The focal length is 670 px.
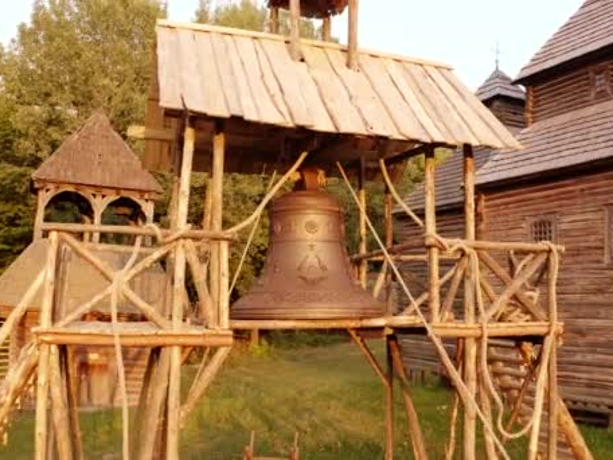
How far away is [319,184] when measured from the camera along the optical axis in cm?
826

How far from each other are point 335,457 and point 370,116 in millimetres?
7731

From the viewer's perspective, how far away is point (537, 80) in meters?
20.2

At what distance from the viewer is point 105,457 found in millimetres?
13755

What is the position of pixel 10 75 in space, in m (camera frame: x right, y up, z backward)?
(-13.94, 7.24, -31.82)

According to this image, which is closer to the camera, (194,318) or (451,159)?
(194,318)

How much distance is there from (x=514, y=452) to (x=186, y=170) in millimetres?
8869

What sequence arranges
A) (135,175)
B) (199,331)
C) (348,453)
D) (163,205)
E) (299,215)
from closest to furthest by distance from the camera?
(199,331), (299,215), (348,453), (135,175), (163,205)

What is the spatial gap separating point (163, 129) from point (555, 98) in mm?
14286

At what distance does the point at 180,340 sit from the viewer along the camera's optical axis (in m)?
6.17

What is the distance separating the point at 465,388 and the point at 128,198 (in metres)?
16.0

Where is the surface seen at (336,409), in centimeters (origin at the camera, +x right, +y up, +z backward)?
(81, -477, -1785)

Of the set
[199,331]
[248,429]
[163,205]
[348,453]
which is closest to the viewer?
[199,331]

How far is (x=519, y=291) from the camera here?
762 cm

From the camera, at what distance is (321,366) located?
2865cm

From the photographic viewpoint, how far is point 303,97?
720 centimetres

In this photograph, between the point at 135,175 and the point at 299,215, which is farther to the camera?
the point at 135,175

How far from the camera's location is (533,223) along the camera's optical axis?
18.2m

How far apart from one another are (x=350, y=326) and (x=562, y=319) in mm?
11598

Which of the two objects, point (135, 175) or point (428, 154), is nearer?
point (428, 154)

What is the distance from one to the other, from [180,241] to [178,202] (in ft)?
1.83

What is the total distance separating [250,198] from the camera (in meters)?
31.8

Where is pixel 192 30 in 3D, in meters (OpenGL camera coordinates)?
(-1.32, 2.32, -7.84)
